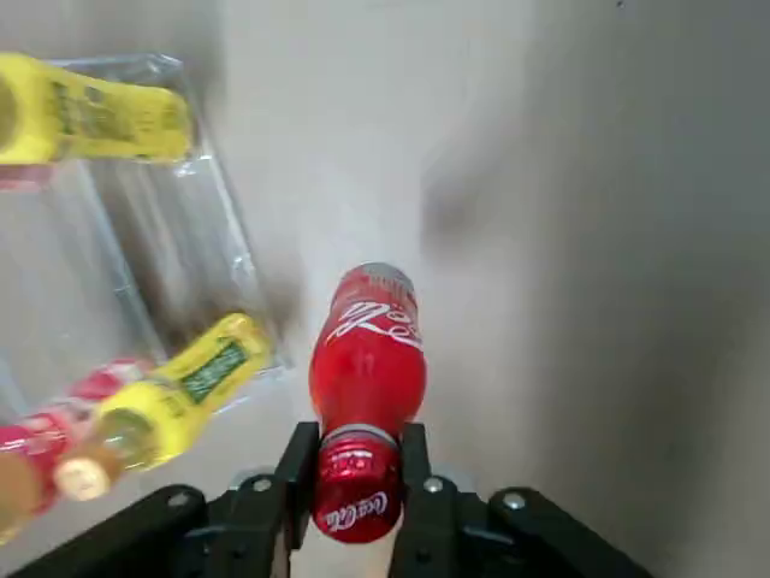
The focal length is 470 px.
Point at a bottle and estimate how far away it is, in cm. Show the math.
Location: (365, 360)
Edges: (312, 403), (421, 403)
Size in pixels = 421 - 312 = 109 px
Physical size ≈ 4.3 cm
Depth = focal length · physical size / size in pixels = 470 · 4.3 / 109 = 18.5 cm
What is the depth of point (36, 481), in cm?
29.2
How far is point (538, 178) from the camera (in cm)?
39.7
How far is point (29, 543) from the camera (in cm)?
62.4
